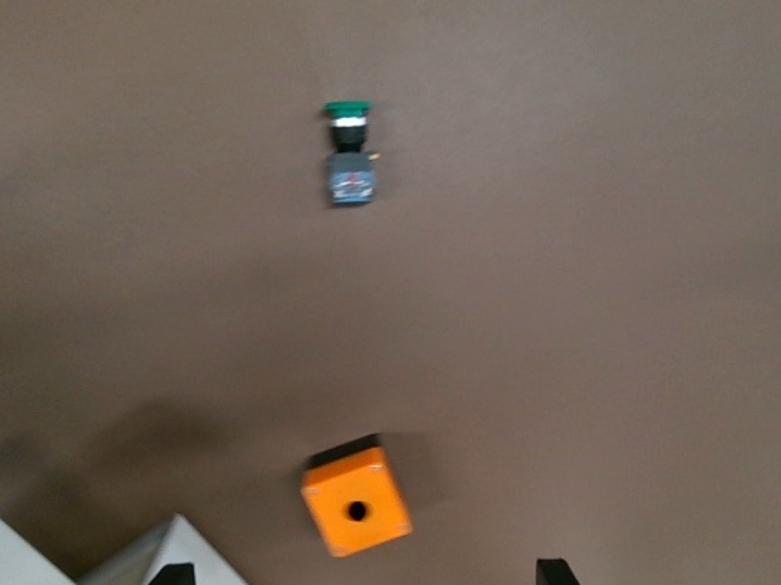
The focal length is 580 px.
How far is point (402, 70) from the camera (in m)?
0.468
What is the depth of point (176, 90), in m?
0.460
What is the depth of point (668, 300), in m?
0.547
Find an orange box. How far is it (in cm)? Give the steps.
Position in the image: (360, 514)
Edges: (333, 448), (371, 545)
Size in the image = sqrt((371 - 333)**2 + (545 - 448)**2) = 104 px
Real size ~ 9.9 cm
Depth = focal length * real size / size in the image = 580 * 9.9 / 104 = 55.2 cm
